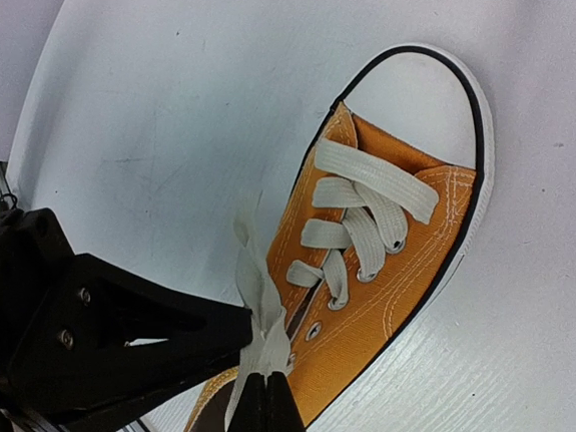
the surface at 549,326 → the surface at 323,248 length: 12.6 centimeters
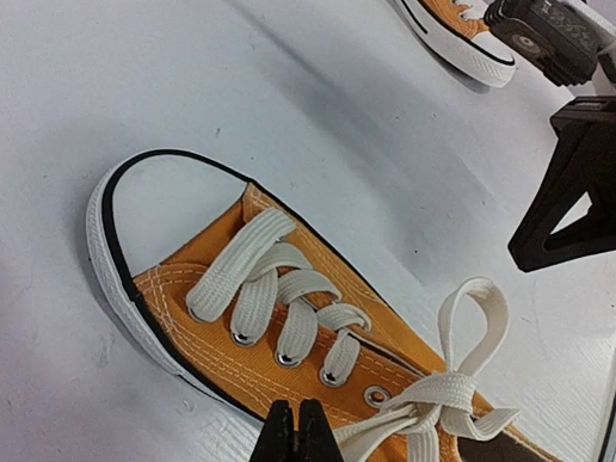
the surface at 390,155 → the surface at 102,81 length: 18.6 centimeters
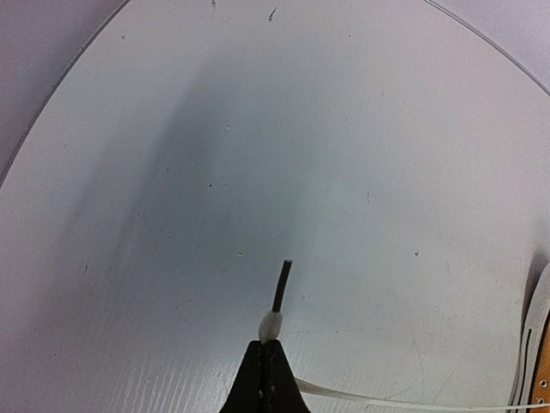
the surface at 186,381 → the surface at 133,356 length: 3.9 centimeters
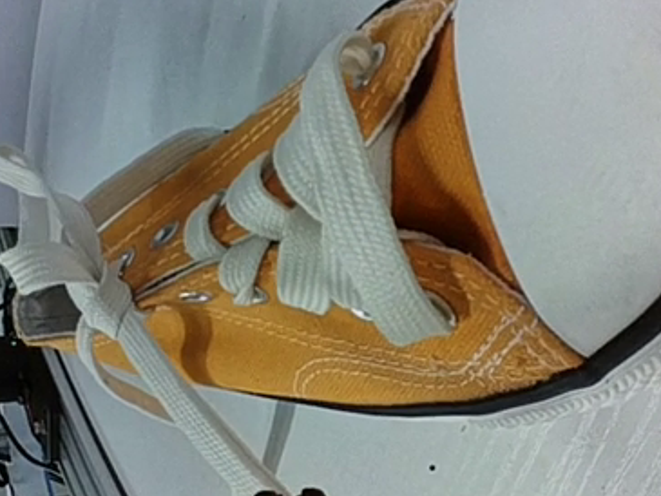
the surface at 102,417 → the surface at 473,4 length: 39.5 centimeters
